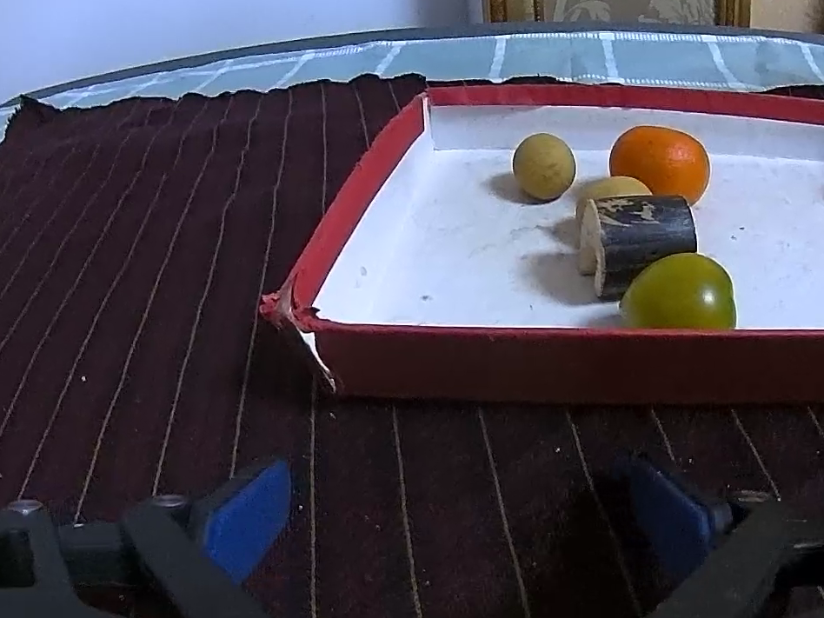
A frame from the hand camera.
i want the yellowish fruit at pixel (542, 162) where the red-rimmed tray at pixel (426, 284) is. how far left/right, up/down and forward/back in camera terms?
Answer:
Left by 48mm, down by 54mm and back by 34mm.
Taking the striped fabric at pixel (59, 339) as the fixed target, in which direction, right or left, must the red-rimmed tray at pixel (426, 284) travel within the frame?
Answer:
Left.
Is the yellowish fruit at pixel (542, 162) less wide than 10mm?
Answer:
No.
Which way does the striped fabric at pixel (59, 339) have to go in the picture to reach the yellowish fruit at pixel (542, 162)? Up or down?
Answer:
Up.
